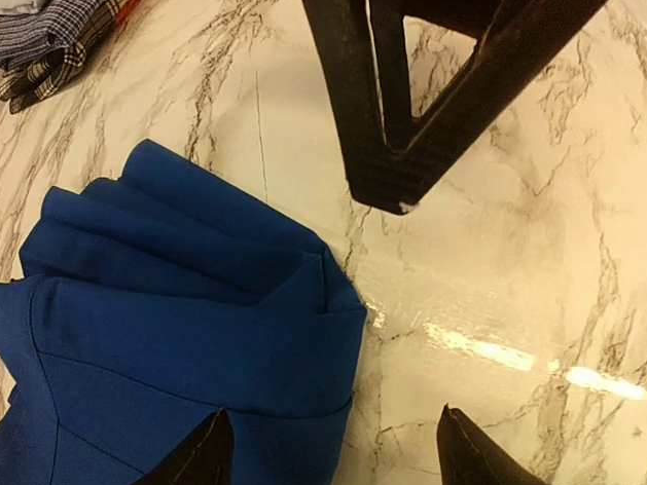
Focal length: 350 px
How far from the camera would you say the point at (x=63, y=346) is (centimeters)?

Its depth is about 13.6 cm.

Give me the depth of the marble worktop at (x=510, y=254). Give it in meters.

The depth is 0.140 m.

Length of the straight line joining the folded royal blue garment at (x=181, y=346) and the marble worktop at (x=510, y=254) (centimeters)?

About 14.6 cm.

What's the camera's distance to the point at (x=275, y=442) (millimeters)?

Close to 119 mm.

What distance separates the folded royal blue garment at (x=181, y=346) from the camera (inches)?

I'd estimate 5.0 in.

